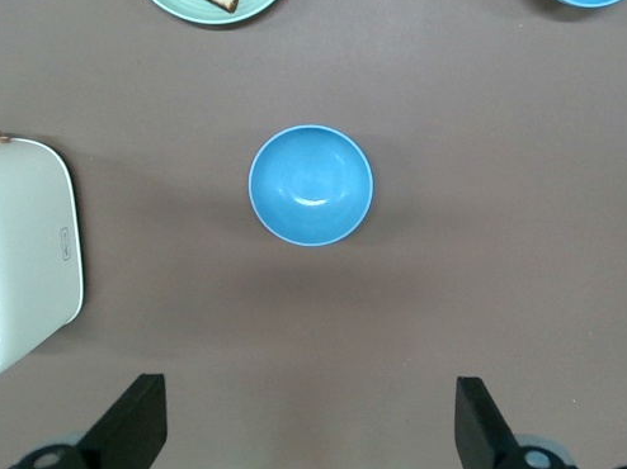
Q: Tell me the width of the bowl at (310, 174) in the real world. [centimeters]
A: 14 centimetres
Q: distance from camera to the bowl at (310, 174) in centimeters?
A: 57 centimetres
